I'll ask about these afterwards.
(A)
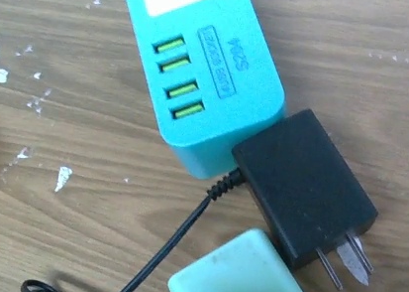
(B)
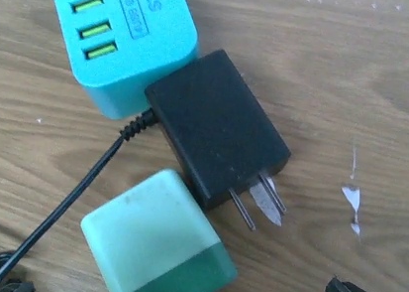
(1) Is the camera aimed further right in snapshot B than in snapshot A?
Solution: yes
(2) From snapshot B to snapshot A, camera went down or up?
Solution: up
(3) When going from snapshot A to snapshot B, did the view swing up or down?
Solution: down
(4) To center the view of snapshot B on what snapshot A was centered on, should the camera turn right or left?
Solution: left
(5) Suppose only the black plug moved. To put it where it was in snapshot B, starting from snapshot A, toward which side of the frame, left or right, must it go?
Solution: left
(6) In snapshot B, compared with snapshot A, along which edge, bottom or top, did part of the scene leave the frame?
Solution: top
